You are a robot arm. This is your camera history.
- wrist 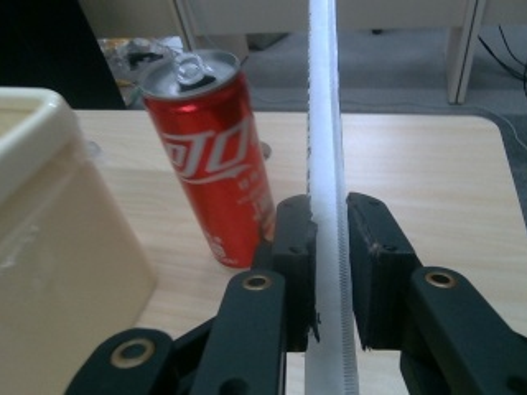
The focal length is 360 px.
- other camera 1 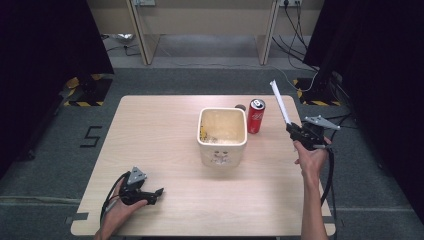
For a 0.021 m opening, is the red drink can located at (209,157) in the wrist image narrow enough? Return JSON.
{"estimate": false}
